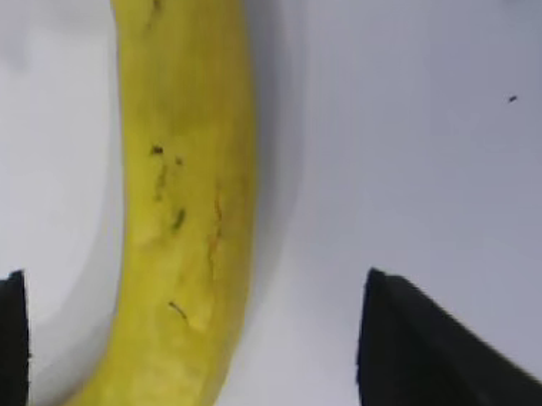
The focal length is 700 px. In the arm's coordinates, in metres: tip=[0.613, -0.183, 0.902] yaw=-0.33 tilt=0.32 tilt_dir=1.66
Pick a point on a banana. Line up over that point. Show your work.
Banana: pixel (183, 149)
Spot straight below the gripper: (215, 255)
Offset right in the image: about -0.008 m
Offset up in the image: about 0.026 m
Image right, in the arm's axes = (cos(yaw), sin(yaw)) = (cos(-0.33), sin(-0.33)) = (0.946, -0.324)
Image up, in the arm's axes = (-sin(yaw), cos(yaw)) = (0.324, 0.946)
Move = offset right * image right + offset up * image up = -0.008 * (0.946, -0.324) + 0.026 * (0.324, 0.946) = (0.001, 0.027) m
Target = tip + move = (0.613, -0.183) + (0.001, 0.027) = (0.614, -0.156) m
Length of the move = sqrt(0.001^2 + 0.027^2) = 0.027 m
Lined up to begin with (within 0.02 m)? 0.027 >= 0.02, so no
